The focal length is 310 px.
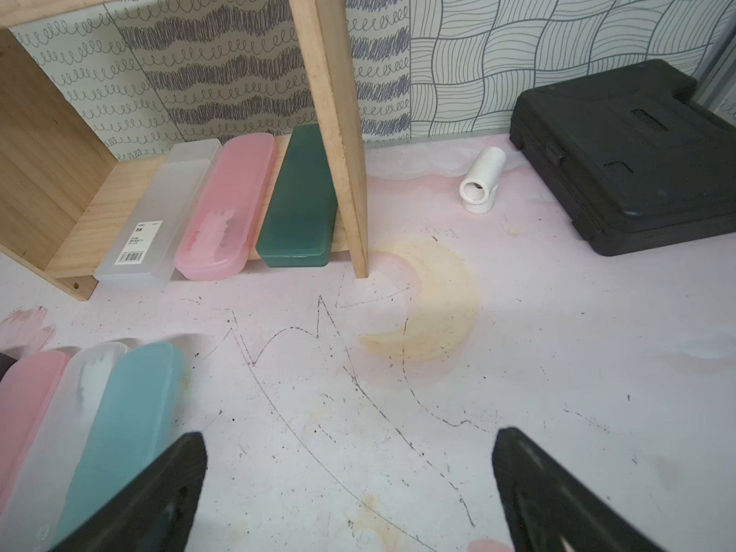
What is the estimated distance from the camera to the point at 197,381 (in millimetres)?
320

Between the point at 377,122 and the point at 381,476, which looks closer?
the point at 381,476

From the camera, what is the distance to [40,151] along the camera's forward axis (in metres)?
0.346

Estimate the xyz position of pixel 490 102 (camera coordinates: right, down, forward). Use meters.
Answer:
(0.187, -0.251, 0.490)

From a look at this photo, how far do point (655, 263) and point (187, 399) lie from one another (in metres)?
0.499

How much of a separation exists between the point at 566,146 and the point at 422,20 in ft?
0.781

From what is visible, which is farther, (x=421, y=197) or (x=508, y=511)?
(x=421, y=197)

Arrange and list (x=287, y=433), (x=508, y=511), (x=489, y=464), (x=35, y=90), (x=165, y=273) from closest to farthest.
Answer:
(x=508, y=511)
(x=489, y=464)
(x=287, y=433)
(x=165, y=273)
(x=35, y=90)

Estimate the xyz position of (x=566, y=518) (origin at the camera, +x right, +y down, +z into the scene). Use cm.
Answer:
(3.9, 4.5, 6.6)

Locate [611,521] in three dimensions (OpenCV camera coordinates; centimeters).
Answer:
(4.7, 4.5, 6.5)

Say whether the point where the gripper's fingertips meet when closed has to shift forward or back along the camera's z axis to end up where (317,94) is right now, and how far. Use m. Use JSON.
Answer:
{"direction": "forward", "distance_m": 0.106}

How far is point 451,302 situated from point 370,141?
0.323m

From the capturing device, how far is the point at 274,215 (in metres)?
0.313

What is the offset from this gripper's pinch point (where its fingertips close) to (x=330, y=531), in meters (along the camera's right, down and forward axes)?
(-0.023, 0.136, 0.146)

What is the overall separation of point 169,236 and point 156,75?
0.327 meters

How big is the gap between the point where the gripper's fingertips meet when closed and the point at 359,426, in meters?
0.201

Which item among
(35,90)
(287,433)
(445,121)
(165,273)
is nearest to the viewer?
(287,433)

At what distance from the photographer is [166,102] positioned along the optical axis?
1.628 ft

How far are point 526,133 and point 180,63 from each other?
51.6 centimetres

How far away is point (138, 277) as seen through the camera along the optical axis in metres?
0.294

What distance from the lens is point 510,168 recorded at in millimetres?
442

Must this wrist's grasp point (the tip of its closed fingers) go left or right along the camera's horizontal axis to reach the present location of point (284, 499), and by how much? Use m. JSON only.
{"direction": "left", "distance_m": 0.064}

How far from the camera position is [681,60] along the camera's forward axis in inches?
17.55

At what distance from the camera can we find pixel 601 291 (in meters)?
0.328

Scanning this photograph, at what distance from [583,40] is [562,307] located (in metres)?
0.349

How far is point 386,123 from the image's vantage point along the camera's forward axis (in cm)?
51.7
